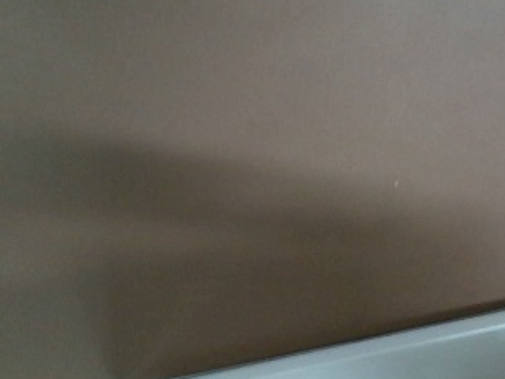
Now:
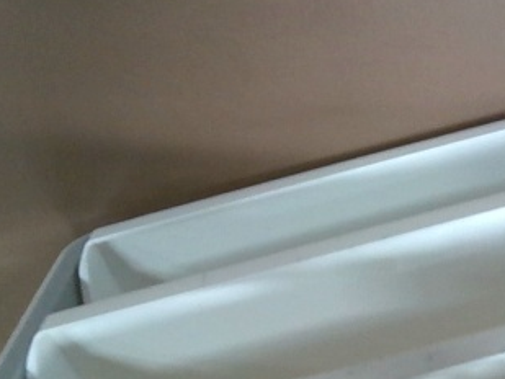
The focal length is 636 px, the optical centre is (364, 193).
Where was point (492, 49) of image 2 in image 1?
out of view
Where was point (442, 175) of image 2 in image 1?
[455, 356]
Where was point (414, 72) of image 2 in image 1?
[436, 263]
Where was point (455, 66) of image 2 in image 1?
[472, 259]
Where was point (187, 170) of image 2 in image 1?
[226, 336]
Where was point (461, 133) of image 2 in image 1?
[474, 318]
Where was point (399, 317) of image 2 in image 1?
out of view
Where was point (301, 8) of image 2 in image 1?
[343, 210]
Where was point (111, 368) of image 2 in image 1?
out of view
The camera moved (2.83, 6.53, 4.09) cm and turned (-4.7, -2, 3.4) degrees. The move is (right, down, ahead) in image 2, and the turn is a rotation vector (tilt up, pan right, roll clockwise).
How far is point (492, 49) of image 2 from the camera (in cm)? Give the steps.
Same point in image 1: out of view, so can't triangulate
Estimated depth ≈ 30.4 cm
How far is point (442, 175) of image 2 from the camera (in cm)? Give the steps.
Same point in image 1: (455, 356)
Lens distortion: small
Corrected for the turn = (455, 356) rotated by (4.7, 2, -3.4) degrees = (484, 296)
Parallax in y = 296 - 175 = 121 px
Pixels from centre = 296 - 193 = 103 px
Depth = (focal length · move down - pixels from centre · move ahead) / parallax = (636 · 6.53 - 103 · 4.09) / 121 = (4153.08 - 421.27) / 121 = 3731.81 / 121 = 30.8 cm
